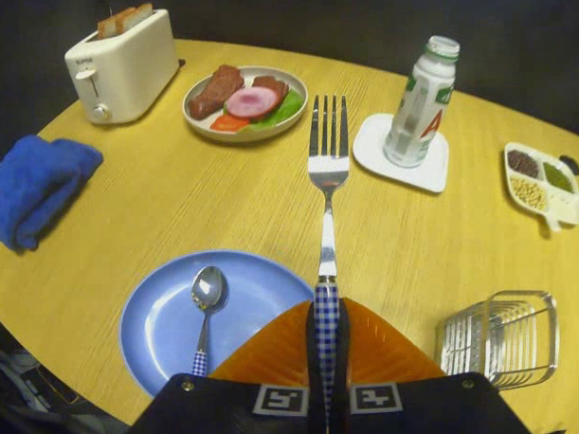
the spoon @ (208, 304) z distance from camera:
28.3 centimeters
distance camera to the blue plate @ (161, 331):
26.8 centimeters
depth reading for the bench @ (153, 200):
38.1 centimeters
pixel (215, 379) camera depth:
7.8 centimeters
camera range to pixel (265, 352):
10.2 centimeters
